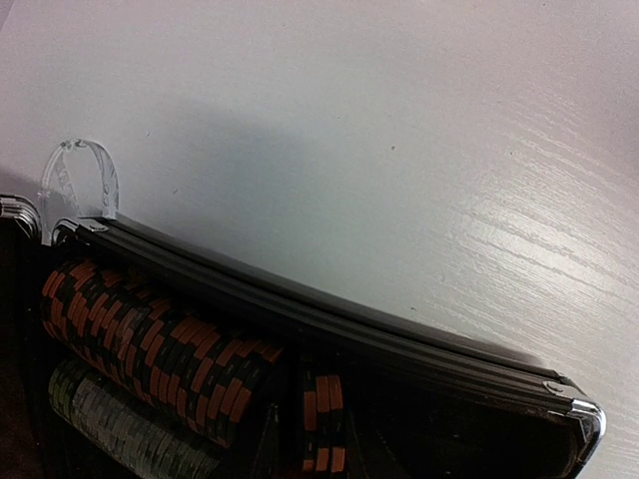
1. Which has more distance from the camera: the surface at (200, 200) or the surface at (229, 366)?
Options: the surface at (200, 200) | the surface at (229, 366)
the surface at (200, 200)
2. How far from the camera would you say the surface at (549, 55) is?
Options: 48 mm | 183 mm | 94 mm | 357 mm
94 mm
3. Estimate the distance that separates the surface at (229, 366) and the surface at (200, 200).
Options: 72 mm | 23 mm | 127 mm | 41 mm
72 mm
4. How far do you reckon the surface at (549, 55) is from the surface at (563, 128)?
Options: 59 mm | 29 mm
29 mm
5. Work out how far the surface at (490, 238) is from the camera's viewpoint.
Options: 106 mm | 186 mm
106 mm
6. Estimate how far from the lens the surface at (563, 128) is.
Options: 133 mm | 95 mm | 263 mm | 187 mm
95 mm
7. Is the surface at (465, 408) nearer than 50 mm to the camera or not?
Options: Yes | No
No
